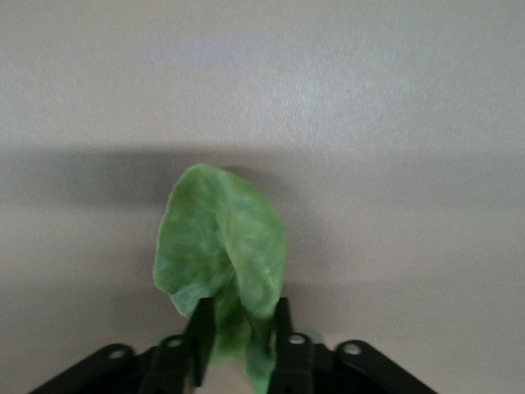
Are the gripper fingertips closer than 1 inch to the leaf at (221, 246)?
No.
